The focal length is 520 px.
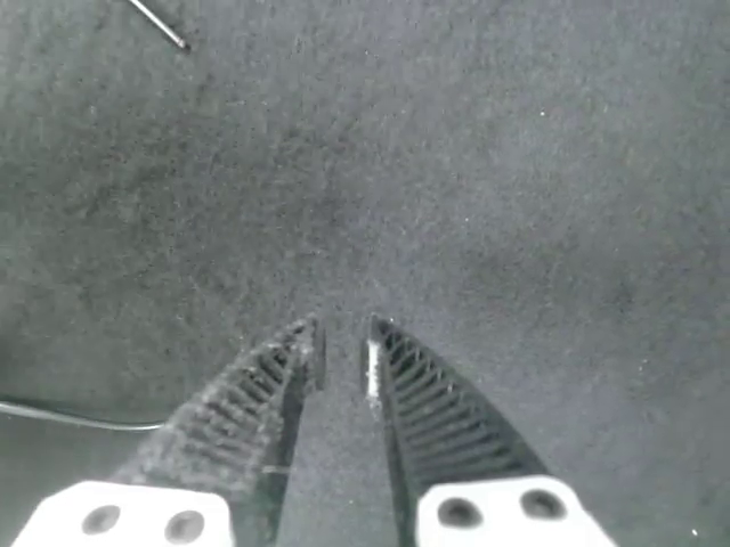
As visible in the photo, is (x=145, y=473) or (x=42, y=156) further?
(x=42, y=156)

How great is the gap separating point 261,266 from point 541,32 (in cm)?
12.3

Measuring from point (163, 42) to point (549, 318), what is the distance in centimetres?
16.4

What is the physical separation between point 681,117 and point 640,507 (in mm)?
152

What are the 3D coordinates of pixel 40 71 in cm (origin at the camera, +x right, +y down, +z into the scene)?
(-10.5, -6.4, 17.1)

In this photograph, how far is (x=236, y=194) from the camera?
0.181m

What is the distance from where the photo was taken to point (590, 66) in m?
0.173

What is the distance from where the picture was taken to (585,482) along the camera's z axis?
20.6 cm

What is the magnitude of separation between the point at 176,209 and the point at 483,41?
0.118m

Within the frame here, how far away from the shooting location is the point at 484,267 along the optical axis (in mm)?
187

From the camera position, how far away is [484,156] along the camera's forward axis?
0.587 feet

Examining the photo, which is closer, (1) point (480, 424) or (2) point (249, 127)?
(1) point (480, 424)

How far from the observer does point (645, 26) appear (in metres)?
0.171

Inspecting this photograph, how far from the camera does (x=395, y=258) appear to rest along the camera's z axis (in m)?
0.186

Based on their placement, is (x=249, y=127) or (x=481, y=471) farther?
(x=249, y=127)

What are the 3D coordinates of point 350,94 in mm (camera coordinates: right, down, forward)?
(-3, -58, 174)

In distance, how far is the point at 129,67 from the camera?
17.2 cm

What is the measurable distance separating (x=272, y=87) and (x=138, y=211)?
63 mm

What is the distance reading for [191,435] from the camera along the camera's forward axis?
91 mm

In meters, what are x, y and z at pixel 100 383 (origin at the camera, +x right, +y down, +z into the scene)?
(-0.096, 0.044, 0.195)

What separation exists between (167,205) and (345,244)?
63 millimetres
